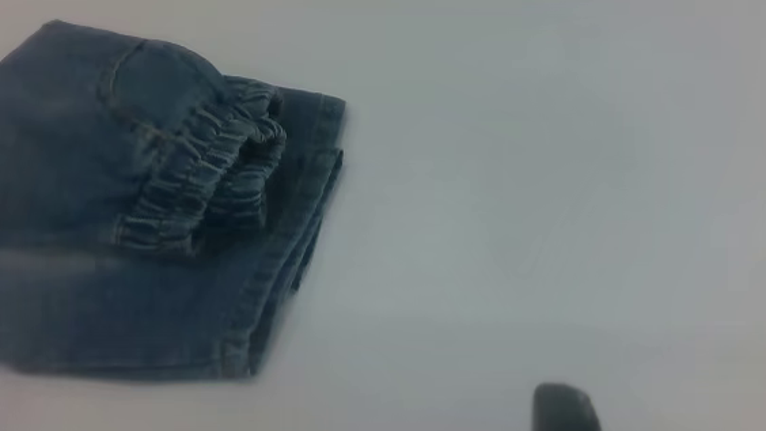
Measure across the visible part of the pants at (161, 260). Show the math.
True size ≈ 21.7 cm
Endpoints: (153, 379), (176, 45)
Apparent size = √((176 − 153)² + (379 − 45)²) = 335 px
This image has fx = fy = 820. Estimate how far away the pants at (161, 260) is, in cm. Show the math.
Depth = focal length × true size / apparent size = 820 × 21.7 / 335 = 53.1 cm
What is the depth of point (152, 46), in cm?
54.8
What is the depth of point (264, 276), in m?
0.50
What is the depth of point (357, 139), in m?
0.61
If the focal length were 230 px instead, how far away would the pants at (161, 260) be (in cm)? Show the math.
Depth = focal length × true size / apparent size = 230 × 21.7 / 335 = 14.9 cm
